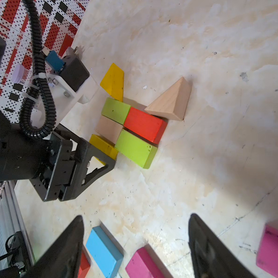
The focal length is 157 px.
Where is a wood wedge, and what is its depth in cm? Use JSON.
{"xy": [171, 101], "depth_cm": 17.6}
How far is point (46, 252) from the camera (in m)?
0.069
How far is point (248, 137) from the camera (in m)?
0.150
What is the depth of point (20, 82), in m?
0.360
